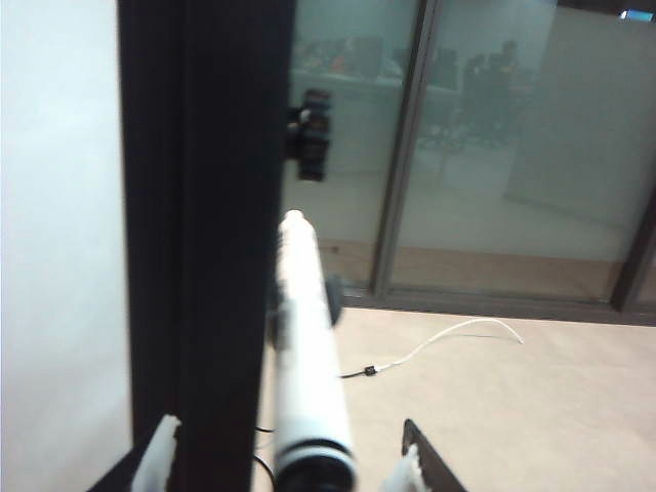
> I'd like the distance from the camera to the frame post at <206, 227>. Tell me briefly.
10.4 centimetres or so.
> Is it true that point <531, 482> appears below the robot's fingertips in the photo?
Yes.
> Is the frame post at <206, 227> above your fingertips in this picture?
Yes.
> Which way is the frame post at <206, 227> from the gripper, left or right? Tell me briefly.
Looks like left.
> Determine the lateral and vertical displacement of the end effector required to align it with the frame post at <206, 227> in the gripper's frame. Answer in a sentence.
The gripper should go 2.0 centimetres left and 3.1 centimetres up.
